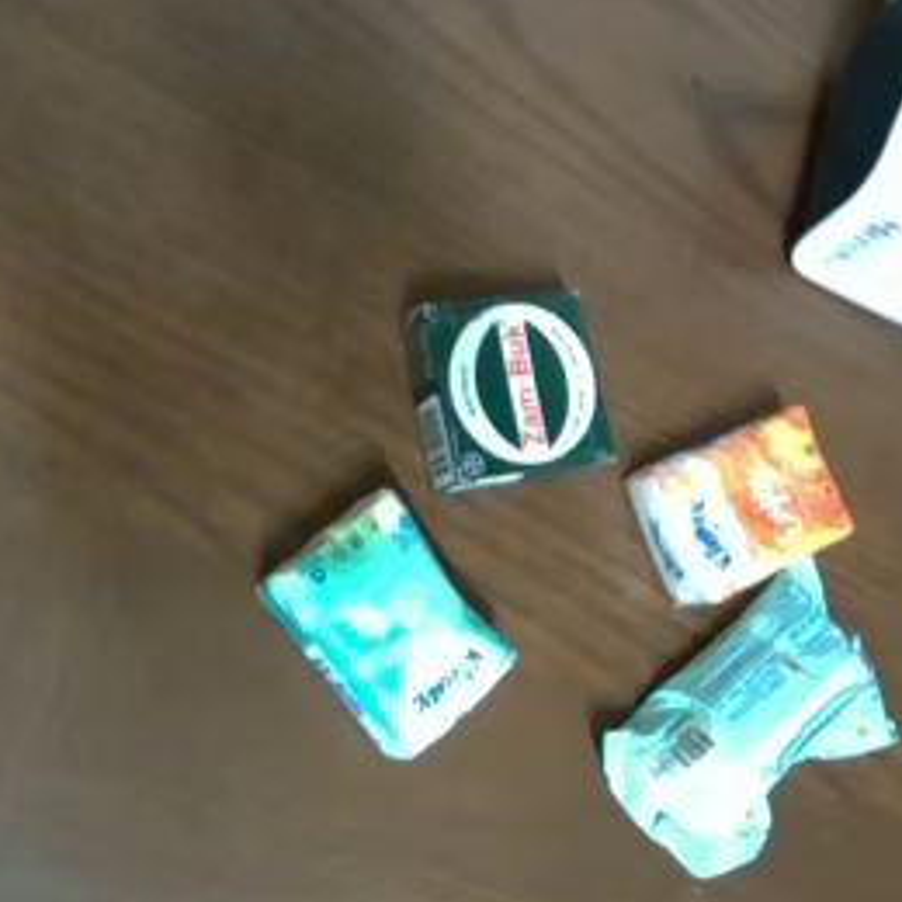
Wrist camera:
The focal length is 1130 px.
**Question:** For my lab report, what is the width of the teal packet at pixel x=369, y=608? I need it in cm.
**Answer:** approximately 4.9 centimetres

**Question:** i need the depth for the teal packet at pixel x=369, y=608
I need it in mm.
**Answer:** approximately 355 millimetres

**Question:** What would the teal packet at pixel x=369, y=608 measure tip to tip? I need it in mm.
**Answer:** approximately 76 millimetres

